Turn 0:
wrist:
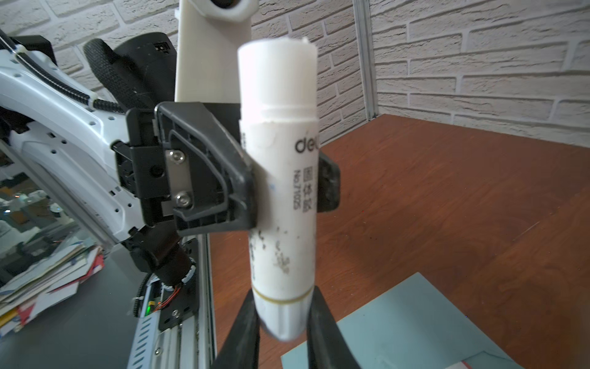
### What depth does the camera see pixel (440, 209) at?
About 36.7 centimetres.

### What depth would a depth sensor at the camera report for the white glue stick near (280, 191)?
5.8 centimetres from the camera.

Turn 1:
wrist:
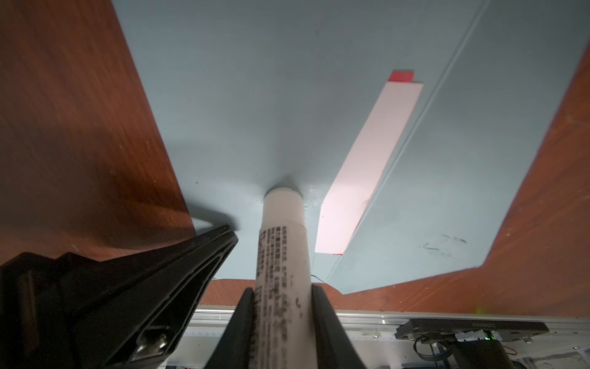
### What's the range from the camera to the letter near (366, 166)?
The letter near (366, 166) sits about 10.7 centimetres away.

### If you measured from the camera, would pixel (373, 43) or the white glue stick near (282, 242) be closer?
Closer: pixel (373, 43)

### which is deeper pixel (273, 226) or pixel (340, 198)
Pixel (340, 198) is further away.

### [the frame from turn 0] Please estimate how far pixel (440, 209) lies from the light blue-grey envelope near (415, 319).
Roughly 19.8 centimetres in a straight line.

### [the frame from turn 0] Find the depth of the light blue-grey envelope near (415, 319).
It's 25.3 centimetres away.

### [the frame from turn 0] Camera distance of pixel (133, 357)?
That's 33.3 centimetres.

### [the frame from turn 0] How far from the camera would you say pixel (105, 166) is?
Somewhere near 23.0 centimetres.

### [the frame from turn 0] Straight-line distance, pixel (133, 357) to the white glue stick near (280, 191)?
I'd say 44.9 centimetres.

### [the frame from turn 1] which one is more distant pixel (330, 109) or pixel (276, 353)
I think pixel (330, 109).

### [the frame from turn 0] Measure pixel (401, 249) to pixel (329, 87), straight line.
Just about 59.2 centimetres.

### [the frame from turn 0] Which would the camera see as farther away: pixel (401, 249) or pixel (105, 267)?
I'd go with pixel (105, 267).

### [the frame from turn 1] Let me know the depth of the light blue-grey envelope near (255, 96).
Around 8.3 centimetres.

